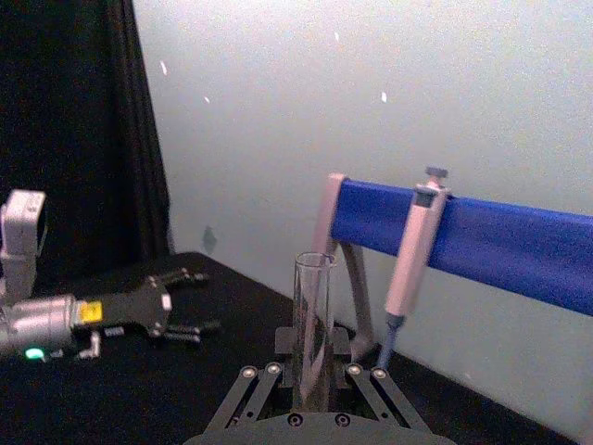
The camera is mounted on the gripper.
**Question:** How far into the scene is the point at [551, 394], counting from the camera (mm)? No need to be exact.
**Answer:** About 402 millimetres

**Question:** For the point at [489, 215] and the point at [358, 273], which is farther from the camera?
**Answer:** The point at [358, 273]

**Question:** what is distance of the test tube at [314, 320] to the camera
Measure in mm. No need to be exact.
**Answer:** About 140 millimetres

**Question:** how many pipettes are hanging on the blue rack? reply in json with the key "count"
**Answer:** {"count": 1}

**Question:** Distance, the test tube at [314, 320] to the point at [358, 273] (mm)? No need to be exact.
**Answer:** About 357 millimetres

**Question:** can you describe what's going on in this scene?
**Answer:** a gripper at the bottom of the view has a clear glass cylinder between its fingers, above a black surface. to the right a pipette hangs on a stand with a blue bar, and on the left there's another robot arm with its gripper open. behind it all are a pale wall and a dark curtain.

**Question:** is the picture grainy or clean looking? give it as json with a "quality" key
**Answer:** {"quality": "grainy"}

